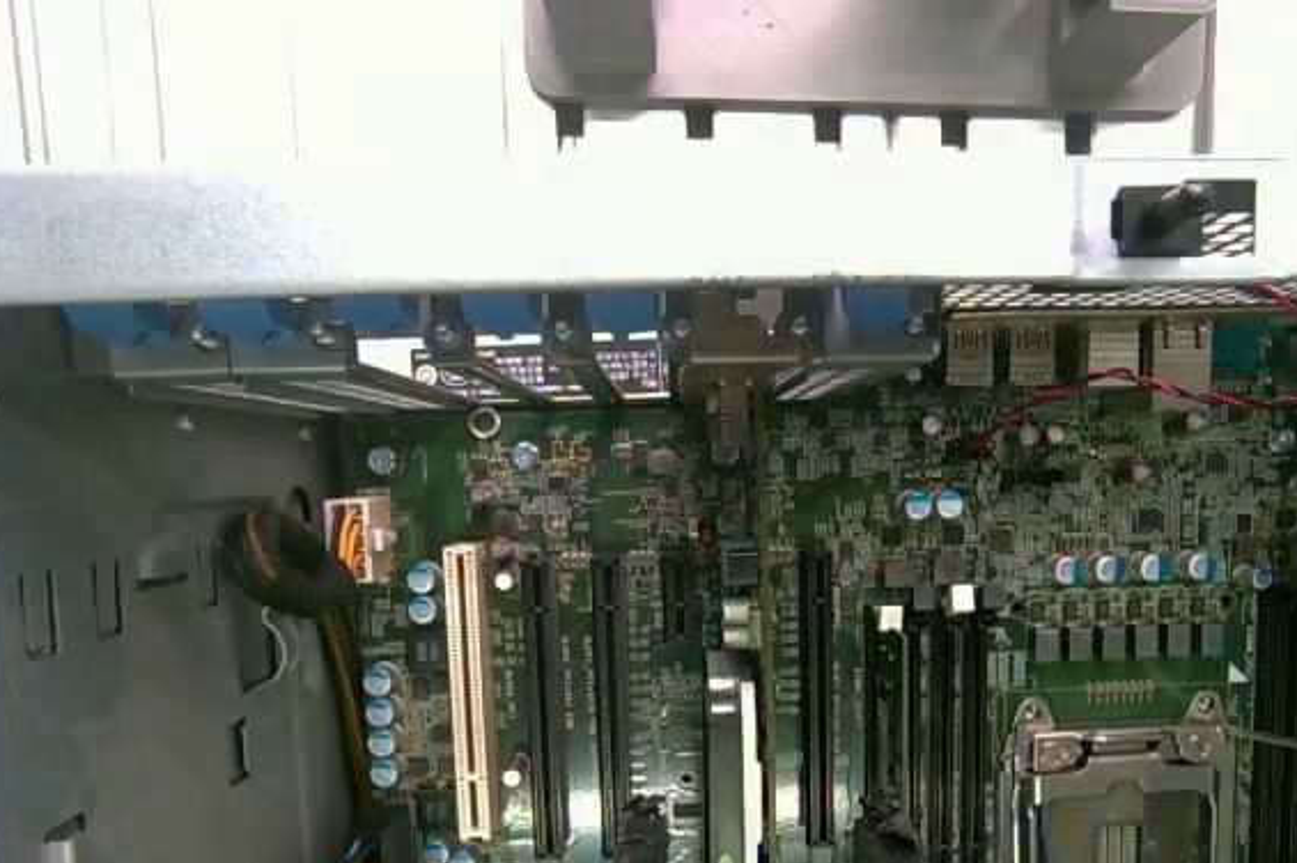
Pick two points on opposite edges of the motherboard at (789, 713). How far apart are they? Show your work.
Actual size ≈ 27.5 cm
Edge pixels: (369, 753), (1265, 668)
Size in the image = sqrt((1265 - 369)^2 + (753 - 668)^2) = 900 px
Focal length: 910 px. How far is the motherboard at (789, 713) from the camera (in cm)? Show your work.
Distance from the camera = focal length * actual size / size in the image = 910 * 27.5 / 900 = 27.8 cm
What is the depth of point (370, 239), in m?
0.113
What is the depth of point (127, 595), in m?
0.170
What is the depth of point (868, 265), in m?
0.116
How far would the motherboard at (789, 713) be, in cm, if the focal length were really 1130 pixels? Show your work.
Distance from the camera = focal length * actual size / size in the image = 1130 * 27.5 / 900 = 34.5 cm
